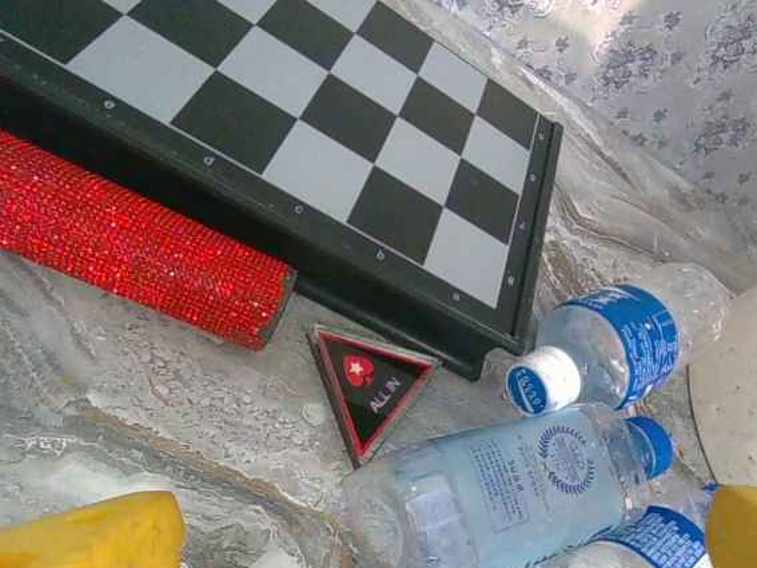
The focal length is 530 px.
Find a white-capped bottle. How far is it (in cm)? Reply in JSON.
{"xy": [612, 344], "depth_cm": 25.3}
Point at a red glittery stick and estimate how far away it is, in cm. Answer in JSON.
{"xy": [67, 219], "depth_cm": 17.7}
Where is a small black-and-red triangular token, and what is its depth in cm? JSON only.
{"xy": [375, 380], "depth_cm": 24.3}
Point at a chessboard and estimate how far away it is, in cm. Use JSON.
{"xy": [395, 173], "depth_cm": 25.4}
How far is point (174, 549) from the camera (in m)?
0.09
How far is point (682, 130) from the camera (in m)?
0.49
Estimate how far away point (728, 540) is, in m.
0.09
